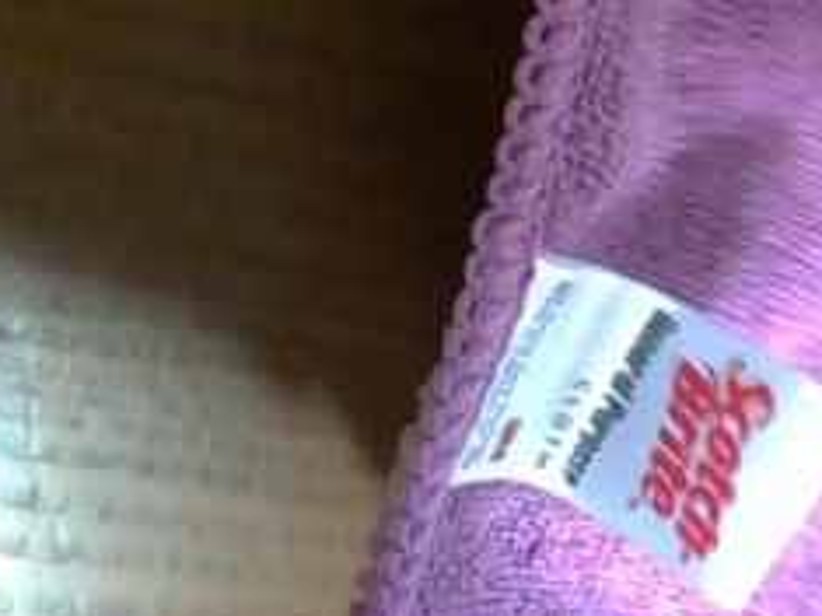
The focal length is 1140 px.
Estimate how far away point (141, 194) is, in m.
0.101
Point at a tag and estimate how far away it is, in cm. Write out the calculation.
Pixel: (648, 421)
Edges: (618, 530), (711, 323)
Size in pixels = sqrt((711 - 618)^2 + (530 - 323)^2) = 227 px
Physical size ≈ 2.4 cm
Distance = focal length * physical size / size in pixels = 1140 * 2.4 / 227 = 12.1 cm
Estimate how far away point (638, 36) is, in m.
0.101
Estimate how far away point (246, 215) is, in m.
0.104
